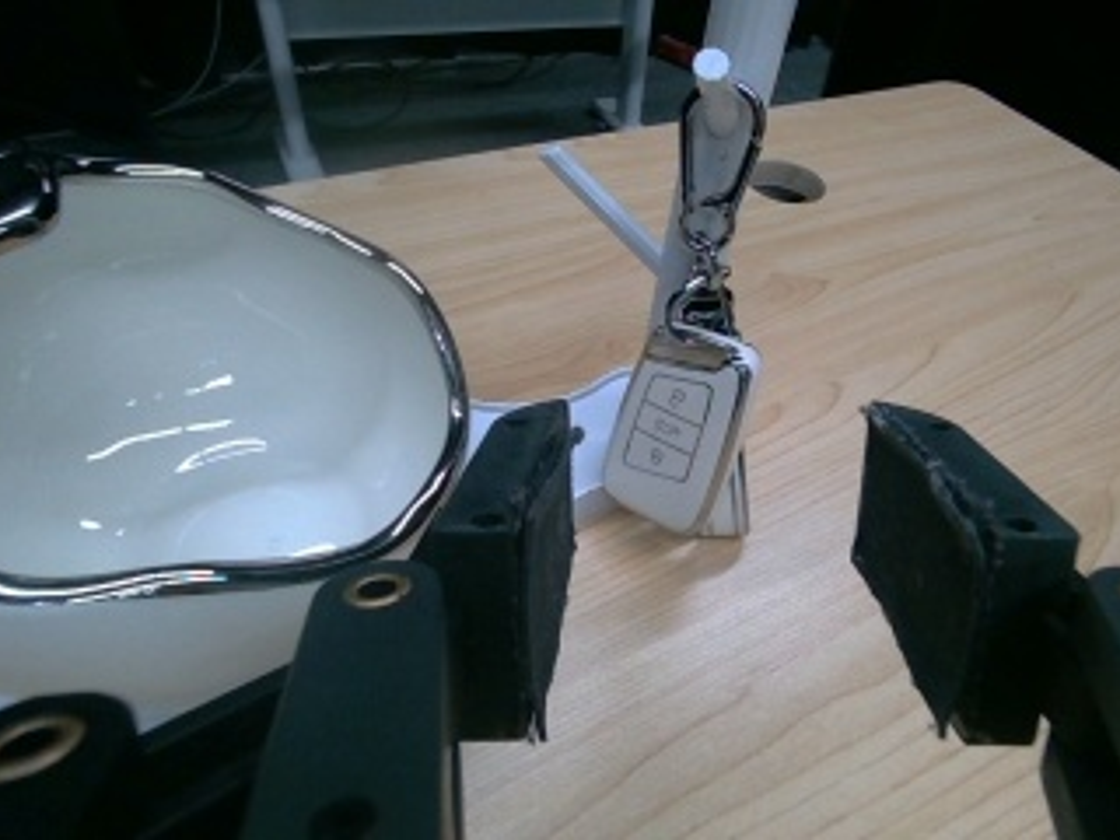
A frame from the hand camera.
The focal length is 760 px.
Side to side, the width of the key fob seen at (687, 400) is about 0.039 meters.
